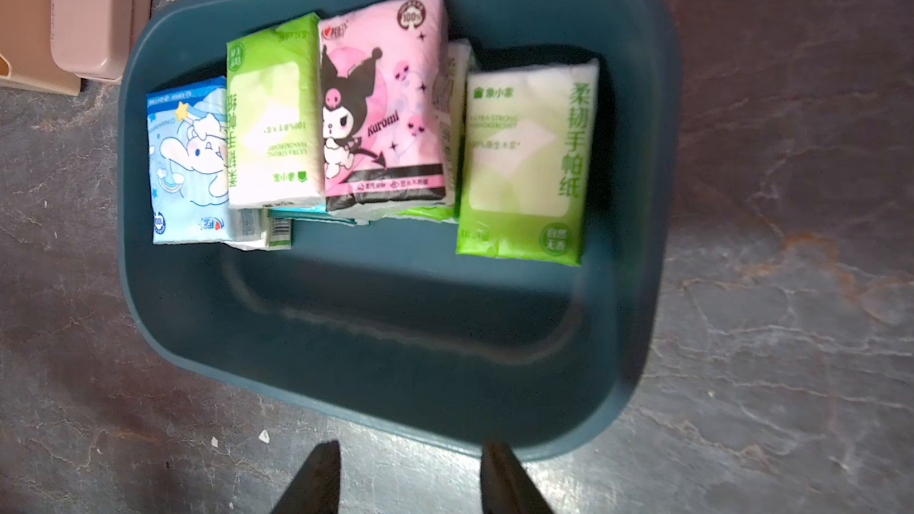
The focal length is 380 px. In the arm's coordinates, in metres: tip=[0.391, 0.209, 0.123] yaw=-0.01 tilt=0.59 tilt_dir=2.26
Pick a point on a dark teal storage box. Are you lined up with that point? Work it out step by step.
Dark teal storage box: at (451, 350)
Going straight down, the gripper lands at: (485, 356)
Offset right in the picture: about -0.019 m
Offset up in the picture: about 0.001 m
Picture right, in the arm's axes = (cos(yaw), sin(yaw)) = (cos(-0.01), sin(-0.01)) = (1.000, -0.010)
Picture up, in the arm's axes = (-sin(yaw), cos(yaw)) = (0.010, 1.000)
Move = offset right * picture right + offset up * picture up = -0.019 * (1.000, -0.010) + 0.001 * (0.010, 1.000) = (-0.019, 0.001) m
New position = tip + move = (0.391, 0.209) + (-0.019, 0.001) = (0.372, 0.210) m
Length of the move = sqrt((-0.019)^2 + 0.001^2) = 0.019 m
Lined up (within 0.02 m)? 0.019 < 0.02, so yes
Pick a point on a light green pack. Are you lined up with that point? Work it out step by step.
Light green pack: at (529, 105)
Going straight down, the gripper lands at: (485, 356)
Offset right in the picture: about 0.022 m
Offset up in the picture: about 0.104 m
Picture right, in the arm's axes = (cos(yaw), sin(yaw)) = (cos(-0.01), sin(-0.01)) = (1.000, -0.010)
Picture up, in the arm's axes = (-sin(yaw), cos(yaw)) = (0.010, 1.000)
Move = offset right * picture right + offset up * picture up = 0.022 * (1.000, -0.010) + 0.104 * (0.010, 1.000) = (0.023, 0.104) m
New position = tip + move = (0.391, 0.209) + (0.023, 0.104) = (0.414, 0.313) m
Length of the move = sqrt(0.023^2 + 0.104^2) = 0.107 m
Lined up (within 0.02 m)? 0.107 >= 0.02, so no
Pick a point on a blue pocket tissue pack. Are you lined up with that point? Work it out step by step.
Blue pocket tissue pack: at (186, 112)
Going straight down, the gripper lands at: (485, 356)
Offset right in the picture: about -0.135 m
Offset up in the picture: about 0.112 m
Picture right, in the arm's axes = (cos(yaw), sin(yaw)) = (cos(-0.01), sin(-0.01)) = (1.000, -0.010)
Picture up, in the arm's axes = (-sin(yaw), cos(yaw)) = (0.010, 1.000)
Move = offset right * picture right + offset up * picture up = -0.135 * (1.000, -0.010) + 0.112 * (0.010, 1.000) = (-0.134, 0.113) m
New position = tip + move = (0.391, 0.209) + (-0.134, 0.113) = (0.257, 0.322) m
Length of the move = sqrt((-0.134)^2 + 0.113^2) = 0.175 m
Lined up (within 0.02 m)? 0.175 >= 0.02, so no
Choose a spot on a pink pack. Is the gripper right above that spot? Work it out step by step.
Pink pack: at (380, 44)
Going straight down, the gripper lands at: (485, 356)
Offset right in the picture: about -0.030 m
Offset up in the picture: about 0.124 m
Picture right, in the arm's axes = (cos(yaw), sin(yaw)) = (cos(-0.01), sin(-0.01)) = (1.000, -0.010)
Picture up, in the arm's axes = (-sin(yaw), cos(yaw)) = (0.010, 1.000)
Move = offset right * picture right + offset up * picture up = -0.030 * (1.000, -0.010) + 0.124 * (0.010, 1.000) = (-0.029, 0.124) m
New position = tip + move = (0.391, 0.209) + (-0.029, 0.124) = (0.362, 0.333) m
Length of the move = sqrt((-0.029)^2 + 0.124^2) = 0.127 m
Lined up (within 0.02 m)? 0.127 >= 0.02, so no
